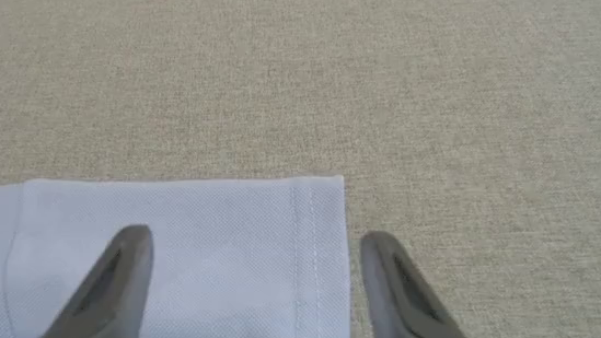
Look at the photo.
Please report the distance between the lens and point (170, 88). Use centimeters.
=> 25.9 cm
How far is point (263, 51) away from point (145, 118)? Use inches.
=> 2.8 in
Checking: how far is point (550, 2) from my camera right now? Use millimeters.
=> 297 mm
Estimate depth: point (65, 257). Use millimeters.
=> 186 mm
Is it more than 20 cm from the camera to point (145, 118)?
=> yes
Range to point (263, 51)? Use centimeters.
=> 27.5 cm
